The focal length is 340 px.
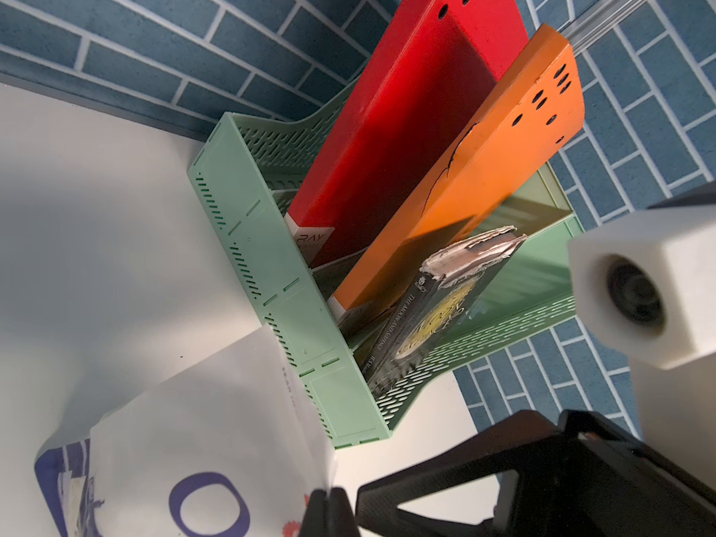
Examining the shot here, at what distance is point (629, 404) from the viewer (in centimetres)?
56.6

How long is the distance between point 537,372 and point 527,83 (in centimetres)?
55.3

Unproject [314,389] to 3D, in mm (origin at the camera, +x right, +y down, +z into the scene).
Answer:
(-45, 116, 328)

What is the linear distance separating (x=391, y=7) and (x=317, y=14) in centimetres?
8.7

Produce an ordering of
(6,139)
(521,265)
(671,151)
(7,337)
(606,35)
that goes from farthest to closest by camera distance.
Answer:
(606,35), (671,151), (521,265), (6,139), (7,337)

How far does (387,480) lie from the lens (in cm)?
12.9

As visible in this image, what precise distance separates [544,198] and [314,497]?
17.21 inches

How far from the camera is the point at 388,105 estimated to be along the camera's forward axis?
26.7cm

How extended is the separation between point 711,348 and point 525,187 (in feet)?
1.345

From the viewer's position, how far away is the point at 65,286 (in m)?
0.232

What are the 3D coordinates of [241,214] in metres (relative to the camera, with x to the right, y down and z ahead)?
(-0.120, -0.049, 0.336)

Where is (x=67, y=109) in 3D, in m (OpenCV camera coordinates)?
(-0.265, -0.134, 0.298)

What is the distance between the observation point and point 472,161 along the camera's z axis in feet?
0.818

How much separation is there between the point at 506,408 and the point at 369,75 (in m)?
0.635

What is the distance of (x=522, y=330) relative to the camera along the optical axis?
401 mm

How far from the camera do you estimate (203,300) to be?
312 millimetres

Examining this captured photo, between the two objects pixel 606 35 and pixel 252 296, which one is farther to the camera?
pixel 606 35

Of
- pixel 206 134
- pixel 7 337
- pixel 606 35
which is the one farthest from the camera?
pixel 606 35

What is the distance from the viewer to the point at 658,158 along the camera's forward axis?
1.829 ft

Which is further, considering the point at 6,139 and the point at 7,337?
the point at 6,139

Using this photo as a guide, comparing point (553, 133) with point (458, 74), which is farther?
point (553, 133)

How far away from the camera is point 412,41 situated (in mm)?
239

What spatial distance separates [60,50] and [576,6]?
0.654 metres
